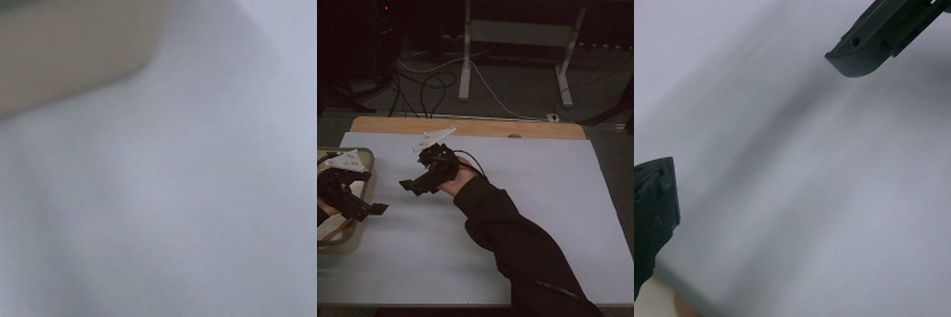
* **pixel 291,137 distance to camera (m):** 0.30
* **3D dist pixel 221,95 to pixel 291,282 (m):** 0.09
* **pixel 101,237 vs pixel 243,25 closest:** pixel 101,237
* **excess range of pixel 291,76 relative to pixel 291,282 (m):** 0.06
* **pixel 146,203 camera range (m):** 0.27
* **sensor-to-pixel 221,95 distance (m):** 0.31
* **pixel 291,137 / pixel 291,76 distance (m):** 0.03
